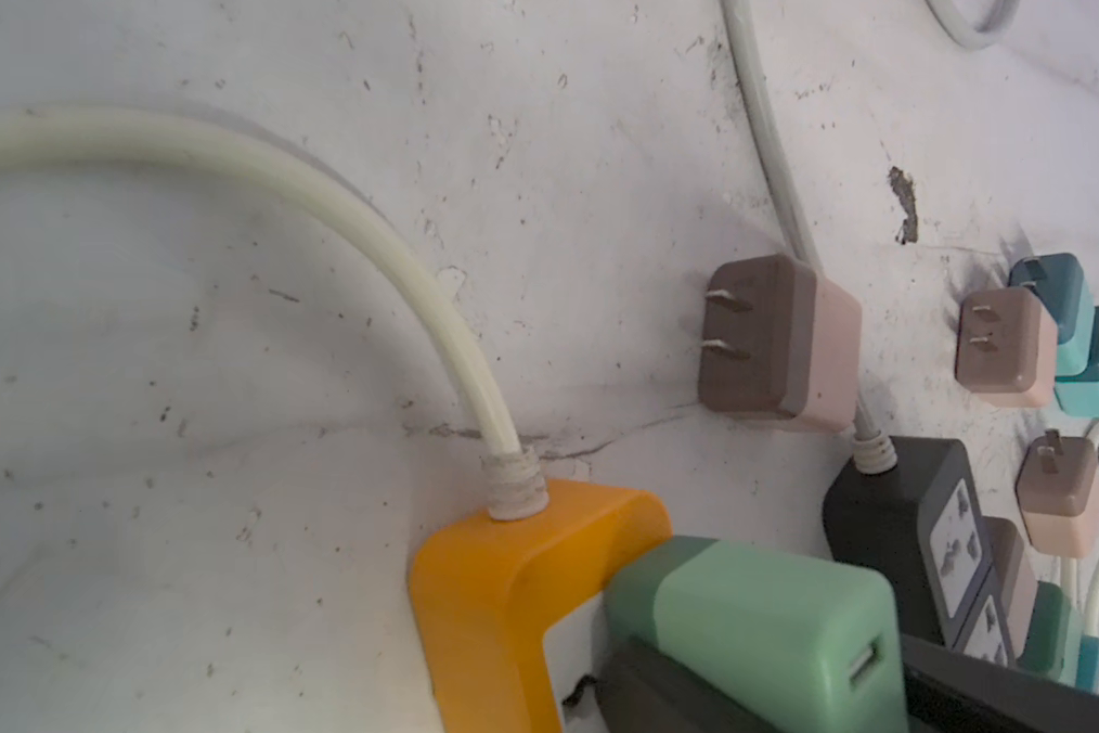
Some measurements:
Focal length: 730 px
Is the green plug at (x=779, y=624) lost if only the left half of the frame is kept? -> yes
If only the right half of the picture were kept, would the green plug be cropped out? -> no
